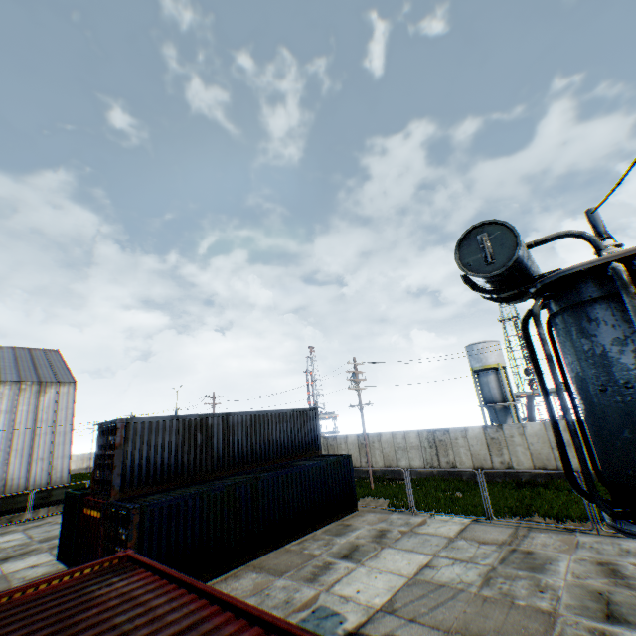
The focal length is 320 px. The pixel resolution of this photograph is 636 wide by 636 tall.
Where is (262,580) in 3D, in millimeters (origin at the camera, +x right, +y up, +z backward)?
(-1927, -9183, -11109)

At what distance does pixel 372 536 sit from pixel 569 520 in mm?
8810

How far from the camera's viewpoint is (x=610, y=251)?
4105 mm

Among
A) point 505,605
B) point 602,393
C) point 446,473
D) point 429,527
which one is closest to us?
point 602,393

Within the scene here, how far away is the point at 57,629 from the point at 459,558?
467 inches

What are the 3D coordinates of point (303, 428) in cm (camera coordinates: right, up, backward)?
(-93, -712, -2044)

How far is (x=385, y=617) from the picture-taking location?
331 inches

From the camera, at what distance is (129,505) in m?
10.8

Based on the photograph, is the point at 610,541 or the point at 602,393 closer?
the point at 602,393

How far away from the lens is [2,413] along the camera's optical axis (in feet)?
91.2

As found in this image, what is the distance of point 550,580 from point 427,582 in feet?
11.4

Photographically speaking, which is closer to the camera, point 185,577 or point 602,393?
point 602,393

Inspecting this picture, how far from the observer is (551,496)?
1666 cm

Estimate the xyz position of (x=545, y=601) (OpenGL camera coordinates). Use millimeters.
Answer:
(5975, -7465, -8367)

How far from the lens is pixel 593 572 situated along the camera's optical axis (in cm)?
947

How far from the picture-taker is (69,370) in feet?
117

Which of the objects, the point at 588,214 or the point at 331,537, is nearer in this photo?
the point at 588,214

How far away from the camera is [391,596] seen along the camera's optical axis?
30.6ft

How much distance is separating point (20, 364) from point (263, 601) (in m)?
38.5

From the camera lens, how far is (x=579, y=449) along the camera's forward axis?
11.4 feet

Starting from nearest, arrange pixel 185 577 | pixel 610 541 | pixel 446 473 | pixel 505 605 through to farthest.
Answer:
pixel 185 577 → pixel 505 605 → pixel 610 541 → pixel 446 473

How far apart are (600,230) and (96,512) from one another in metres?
17.3

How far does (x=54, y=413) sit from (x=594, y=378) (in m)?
39.8
